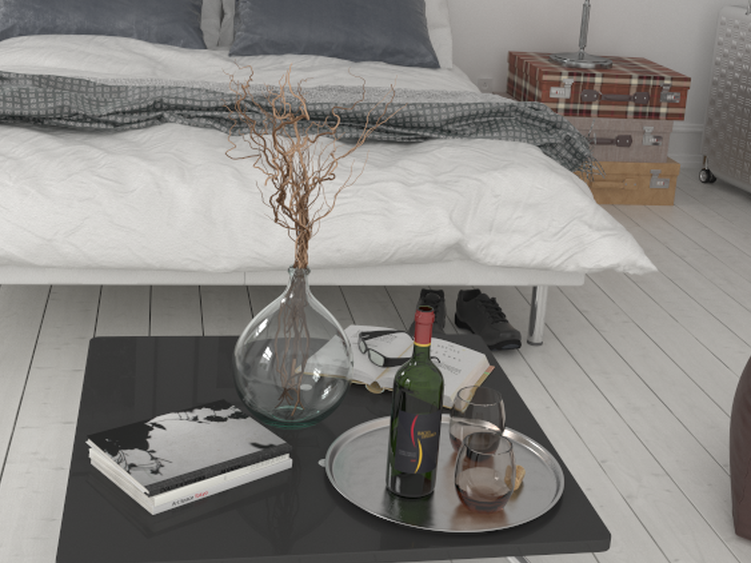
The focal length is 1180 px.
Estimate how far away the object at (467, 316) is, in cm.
333.4
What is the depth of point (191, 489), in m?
1.902
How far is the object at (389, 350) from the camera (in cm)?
232.7
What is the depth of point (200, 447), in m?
1.901
